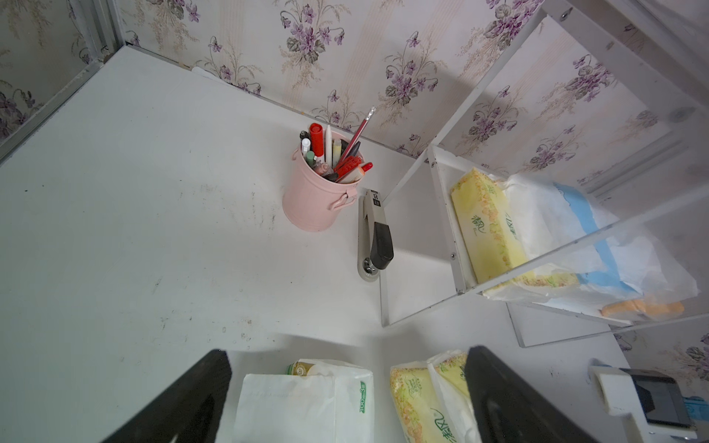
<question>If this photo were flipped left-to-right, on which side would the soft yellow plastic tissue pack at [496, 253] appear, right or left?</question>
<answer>left</answer>
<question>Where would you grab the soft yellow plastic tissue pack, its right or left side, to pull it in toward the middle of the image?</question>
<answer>left</answer>
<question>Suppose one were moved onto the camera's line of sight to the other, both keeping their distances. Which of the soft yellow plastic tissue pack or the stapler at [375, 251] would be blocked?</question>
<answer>the stapler</answer>
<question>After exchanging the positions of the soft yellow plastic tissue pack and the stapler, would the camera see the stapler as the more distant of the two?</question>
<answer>no</answer>
